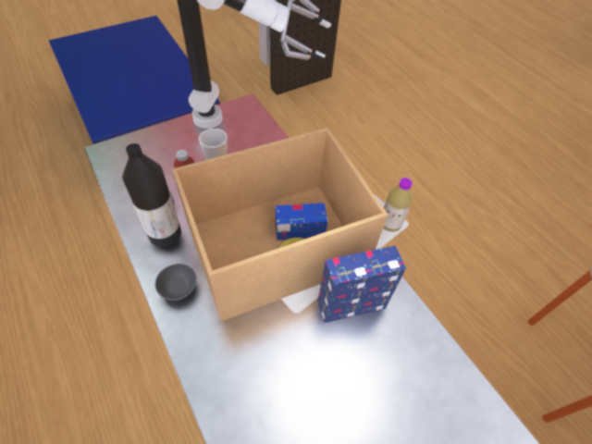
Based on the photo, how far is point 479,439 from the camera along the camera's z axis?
85.0 cm

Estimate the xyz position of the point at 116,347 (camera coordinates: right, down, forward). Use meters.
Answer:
(-0.698, 0.487, 1.616)

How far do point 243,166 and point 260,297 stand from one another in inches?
12.74

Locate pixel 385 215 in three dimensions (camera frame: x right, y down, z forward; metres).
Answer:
(0.194, -0.013, 0.904)

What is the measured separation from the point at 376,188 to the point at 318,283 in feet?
4.008

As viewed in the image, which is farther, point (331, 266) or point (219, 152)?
point (219, 152)

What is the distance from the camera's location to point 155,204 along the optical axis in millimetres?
958

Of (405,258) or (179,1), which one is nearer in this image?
(179,1)

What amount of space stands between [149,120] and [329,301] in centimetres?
137.6

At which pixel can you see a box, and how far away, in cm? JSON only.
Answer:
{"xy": [359, 283], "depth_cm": 85.4}

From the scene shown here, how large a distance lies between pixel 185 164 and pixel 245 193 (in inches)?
7.34

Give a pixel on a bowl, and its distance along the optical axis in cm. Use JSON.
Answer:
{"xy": [175, 281], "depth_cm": 102.9}

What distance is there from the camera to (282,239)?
3.639 feet

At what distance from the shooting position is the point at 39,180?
2.093 meters

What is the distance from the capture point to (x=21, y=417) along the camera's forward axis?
1457 millimetres

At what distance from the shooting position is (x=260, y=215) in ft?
3.805

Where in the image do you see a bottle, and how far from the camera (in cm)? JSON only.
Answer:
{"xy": [398, 204], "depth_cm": 105.6}

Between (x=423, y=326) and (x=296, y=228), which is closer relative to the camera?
(x=423, y=326)

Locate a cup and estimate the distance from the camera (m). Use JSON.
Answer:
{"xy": [213, 141], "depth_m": 1.239}

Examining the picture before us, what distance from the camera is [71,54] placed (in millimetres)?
2146

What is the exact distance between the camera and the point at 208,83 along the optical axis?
1.259m
